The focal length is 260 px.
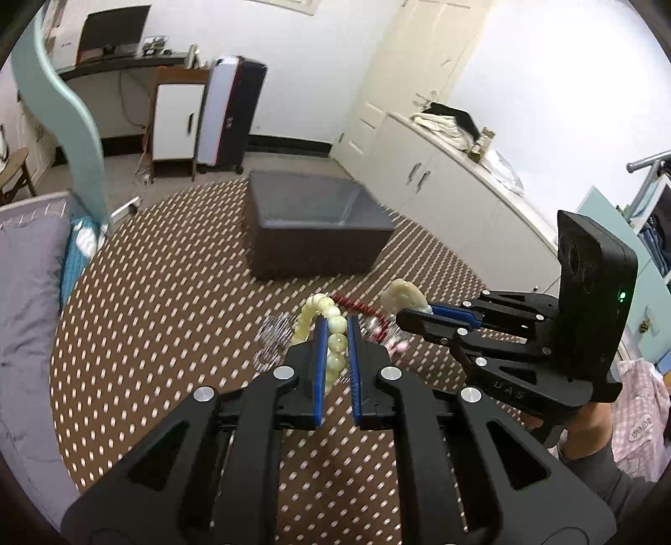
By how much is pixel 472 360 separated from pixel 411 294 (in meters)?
0.063

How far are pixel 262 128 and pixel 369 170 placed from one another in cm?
119.1

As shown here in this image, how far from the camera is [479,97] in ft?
3.826

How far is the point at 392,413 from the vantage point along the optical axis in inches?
2.52

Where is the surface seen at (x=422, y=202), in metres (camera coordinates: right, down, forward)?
(0.389, -0.265, 1.138)

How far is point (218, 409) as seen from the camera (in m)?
0.061

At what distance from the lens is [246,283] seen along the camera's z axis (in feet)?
0.756

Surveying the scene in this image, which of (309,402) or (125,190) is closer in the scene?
(309,402)

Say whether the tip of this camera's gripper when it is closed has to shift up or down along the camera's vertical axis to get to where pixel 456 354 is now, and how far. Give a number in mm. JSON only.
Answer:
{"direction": "down", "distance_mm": 22}

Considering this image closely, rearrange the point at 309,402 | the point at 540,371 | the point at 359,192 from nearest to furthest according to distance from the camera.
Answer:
the point at 309,402
the point at 540,371
the point at 359,192

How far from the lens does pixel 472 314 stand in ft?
0.541

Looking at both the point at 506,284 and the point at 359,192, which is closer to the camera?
the point at 359,192

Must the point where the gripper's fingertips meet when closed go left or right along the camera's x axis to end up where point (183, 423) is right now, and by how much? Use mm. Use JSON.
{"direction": "left", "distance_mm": 41}

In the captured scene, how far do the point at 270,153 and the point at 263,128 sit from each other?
0.236 m

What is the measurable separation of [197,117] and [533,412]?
5.294 feet

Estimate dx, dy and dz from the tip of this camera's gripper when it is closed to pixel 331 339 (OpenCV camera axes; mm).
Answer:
(-3, 4, -7)

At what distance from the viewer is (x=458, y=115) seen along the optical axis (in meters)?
1.098

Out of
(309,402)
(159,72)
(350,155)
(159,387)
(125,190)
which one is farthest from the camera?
(350,155)

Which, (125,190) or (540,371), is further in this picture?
(125,190)

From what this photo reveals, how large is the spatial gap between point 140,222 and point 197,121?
4.298ft

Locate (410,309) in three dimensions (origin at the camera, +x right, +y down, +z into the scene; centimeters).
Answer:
(5.1, 3.4, 17.4)

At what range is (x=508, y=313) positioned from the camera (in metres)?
0.156

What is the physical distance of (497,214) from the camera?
84.4 centimetres

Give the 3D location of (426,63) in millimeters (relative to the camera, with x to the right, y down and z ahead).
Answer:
(645, -1422, 1403)

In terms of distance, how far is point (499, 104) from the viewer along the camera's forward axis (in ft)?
3.545

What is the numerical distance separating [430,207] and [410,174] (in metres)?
0.200

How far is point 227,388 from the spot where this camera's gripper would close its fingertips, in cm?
10.0
